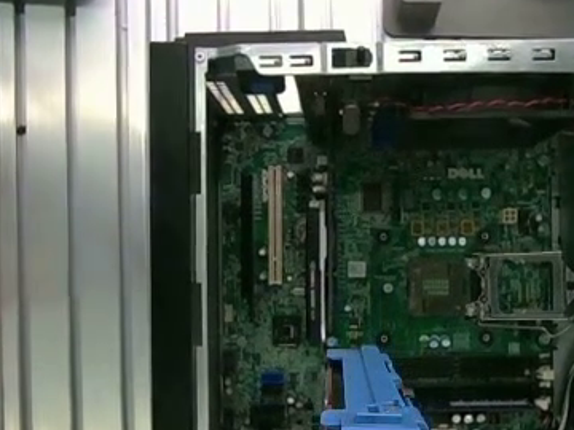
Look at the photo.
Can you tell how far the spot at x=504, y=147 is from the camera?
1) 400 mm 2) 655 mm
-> 1
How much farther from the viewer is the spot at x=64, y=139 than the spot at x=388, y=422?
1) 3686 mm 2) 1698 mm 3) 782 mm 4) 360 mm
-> 4
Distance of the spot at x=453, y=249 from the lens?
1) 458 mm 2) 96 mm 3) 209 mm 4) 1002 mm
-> 1
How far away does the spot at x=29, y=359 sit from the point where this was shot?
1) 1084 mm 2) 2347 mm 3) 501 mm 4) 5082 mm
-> 3
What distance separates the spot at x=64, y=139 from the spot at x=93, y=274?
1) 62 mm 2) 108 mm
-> 2
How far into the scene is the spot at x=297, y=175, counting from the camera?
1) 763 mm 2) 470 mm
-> 2
